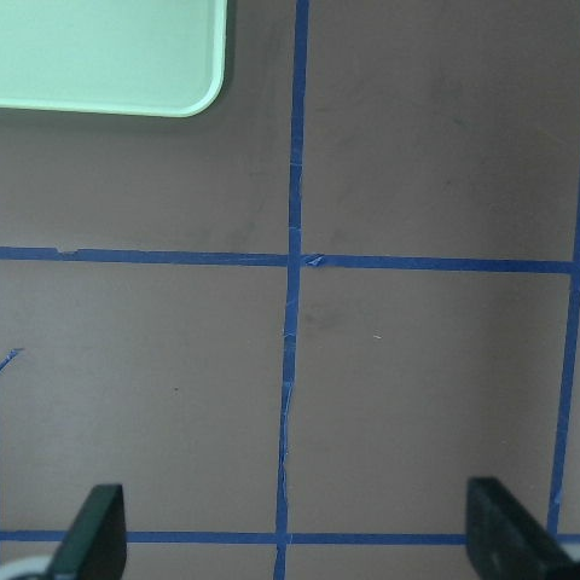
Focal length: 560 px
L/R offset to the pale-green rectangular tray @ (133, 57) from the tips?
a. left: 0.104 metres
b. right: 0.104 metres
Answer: a.
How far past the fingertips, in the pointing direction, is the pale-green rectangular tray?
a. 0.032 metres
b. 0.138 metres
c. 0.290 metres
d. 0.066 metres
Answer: c.
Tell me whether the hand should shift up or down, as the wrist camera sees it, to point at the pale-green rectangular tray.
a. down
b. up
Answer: b.
